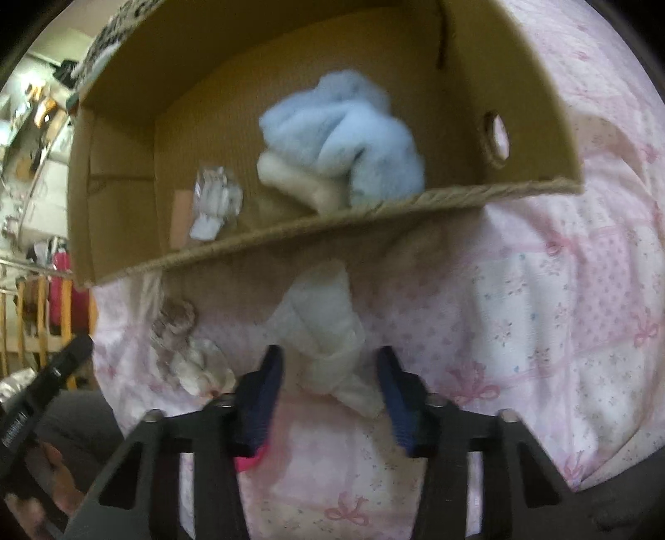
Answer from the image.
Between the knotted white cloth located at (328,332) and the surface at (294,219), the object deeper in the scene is the surface at (294,219).
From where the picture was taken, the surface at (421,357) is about 4.5 inches away.
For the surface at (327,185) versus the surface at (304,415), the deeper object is the surface at (304,415).
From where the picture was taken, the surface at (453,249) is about 4.6 inches away.
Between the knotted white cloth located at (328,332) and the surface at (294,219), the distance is 2.8 inches.
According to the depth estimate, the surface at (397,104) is 4.8 inches from the camera.
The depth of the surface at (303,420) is 5.3 inches.
